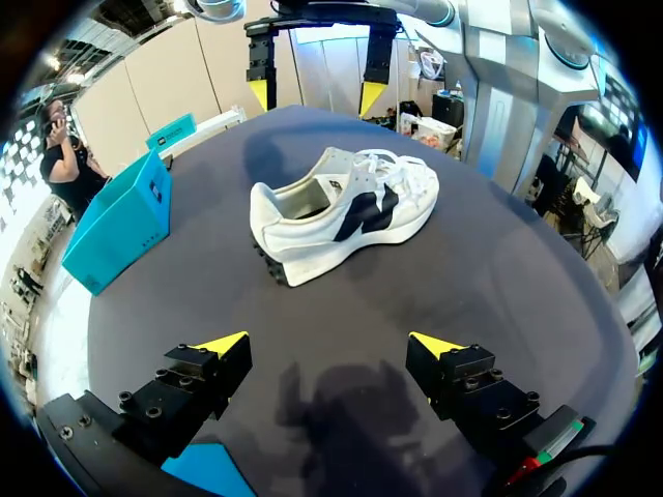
The surface at column 189, row 96 appears at a camera distance of 1.34 m.
The surface at column 304, row 72 has a depth from the camera of 1.63 m.
For the surface at column 457, row 263 versus the surface at column 224, row 141, the deeper object is the surface at column 224, row 141.
The real-world distance between the surface at column 341, row 81 and the surface at column 224, row 141 is approximately 1.93 m.
